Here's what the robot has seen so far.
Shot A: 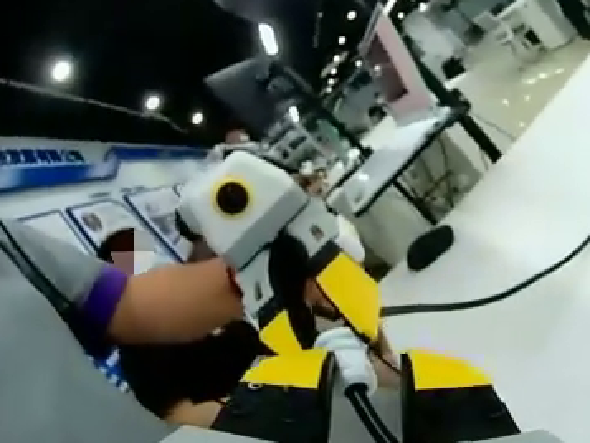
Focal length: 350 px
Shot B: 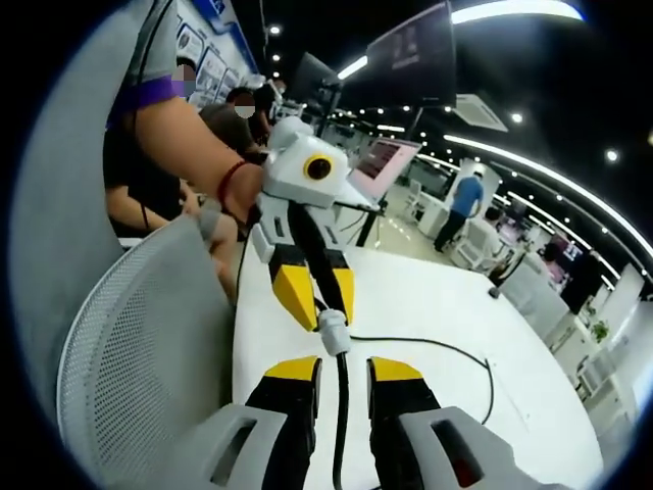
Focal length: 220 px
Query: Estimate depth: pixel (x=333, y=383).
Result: 0.9 ft.
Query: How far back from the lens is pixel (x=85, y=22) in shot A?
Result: 5.8 ft.
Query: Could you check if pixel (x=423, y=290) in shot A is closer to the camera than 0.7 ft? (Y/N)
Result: N.
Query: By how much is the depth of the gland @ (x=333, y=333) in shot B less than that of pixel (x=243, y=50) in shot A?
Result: 11.8 ft.
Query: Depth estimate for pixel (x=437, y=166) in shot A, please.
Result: 7.0 ft.
